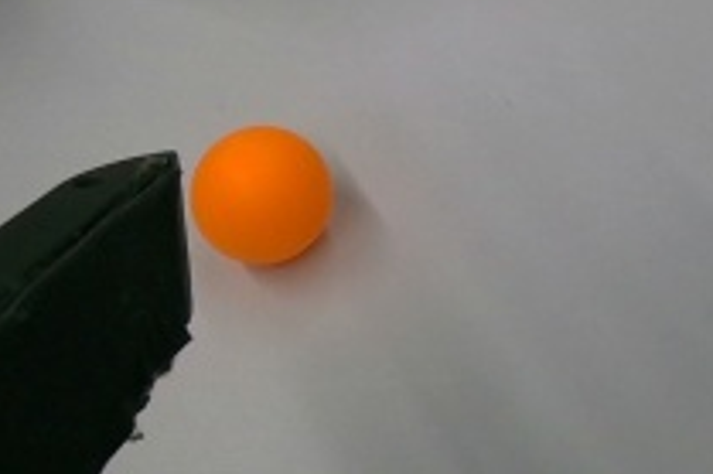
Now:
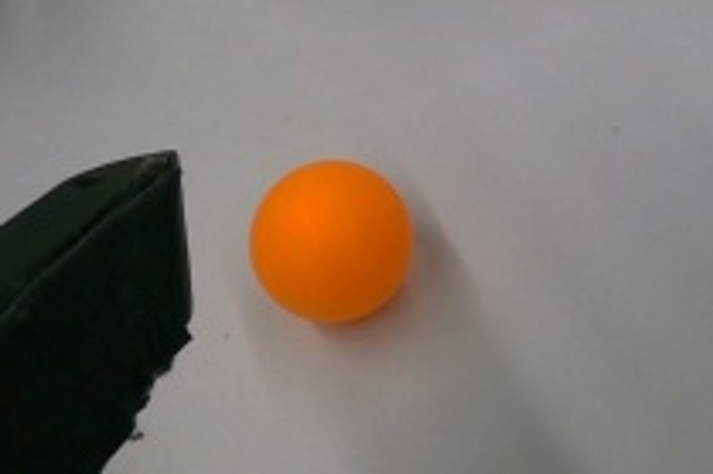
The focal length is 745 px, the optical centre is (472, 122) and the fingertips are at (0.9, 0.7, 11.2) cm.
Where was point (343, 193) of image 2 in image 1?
[271, 157]
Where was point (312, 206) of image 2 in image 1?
[243, 167]
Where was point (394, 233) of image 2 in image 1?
[317, 189]
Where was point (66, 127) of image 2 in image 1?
[16, 123]
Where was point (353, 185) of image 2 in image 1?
[278, 146]
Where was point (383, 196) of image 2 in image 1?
[307, 159]
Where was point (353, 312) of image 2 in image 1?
[280, 254]
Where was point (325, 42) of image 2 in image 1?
[253, 42]
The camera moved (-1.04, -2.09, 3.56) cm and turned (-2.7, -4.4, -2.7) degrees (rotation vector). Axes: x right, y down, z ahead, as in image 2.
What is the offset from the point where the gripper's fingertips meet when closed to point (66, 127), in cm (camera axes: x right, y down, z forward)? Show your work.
Match in image 1: (16, 123)
Lens distortion: small
With the camera's turn undone = (16, 123) rotated by (2.7, 4.4, 2.7) degrees = (92, 69)
Parallax in y = 69 - 127 = -58 px
Pixels from centre = 69 - 122 = -53 px
Depth = (focal length * move down - pixels from centre * move ahead) / parallax = (745 * (-2.09) - (-53) * 3.56) / (-58) = (-1557.05 - (-188.68)) / (-58) = -1368.37 / (-58) = 23.6 cm
Right of the camera = (x - centre x) * depth / focal length = (66 - 472) * 23.6 / 745 = -12.9 cm
Down from the camera = (y - centre y) * depth / focal length = (127 - 122) * 23.6 / 745 = 0.2 cm
From the fingertips = (right, down, depth) - fingertips = (-12.9, 0.2, 23.6) - (0.9, 0.7, 11.2) = (-13.8, -0.5, 12.4) cm
Between the fingers? no
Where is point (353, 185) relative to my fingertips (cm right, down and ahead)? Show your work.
Match in image 1: (278, 146)
Lens distortion: small
With the camera's turn undone = (278, 146) rotated by (2.7, 4.4, 2.7) degrees = (338, 103)
Parallax in y = 103 - 185 = -82 px
Pixels from centre = 103 - 122 = -19 px
Depth = (focal length * move down - pixels from centre * move ahead) / parallax = (745 * (-2.09) - (-19) * 3.56) / (-82) = (-1557.05 - (-67.64)) / (-82) = -1489.41 / (-82) = 18.2 cm
Right of the camera = (x - centre x) * depth / focal length = (353 - 472) * 18.2 / 745 = -2.9 cm
Down from the camera = (y - centre y) * depth / focal length = (185 - 122) * 18.2 / 745 = 1.5 cm
From the fingertips = (right, down, depth) - fingertips = (-2.9, 1.5, 18.2) - (0.9, 0.7, 11.2) = (-3.8, 0.8, 7.0) cm
Between the fingers? no
